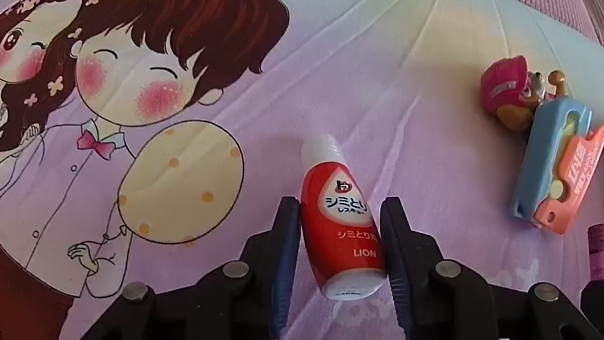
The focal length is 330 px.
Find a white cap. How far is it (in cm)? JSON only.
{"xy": [318, 149], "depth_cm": 14.3}
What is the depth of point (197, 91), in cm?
16.9
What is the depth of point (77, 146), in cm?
14.2
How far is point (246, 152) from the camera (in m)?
0.156
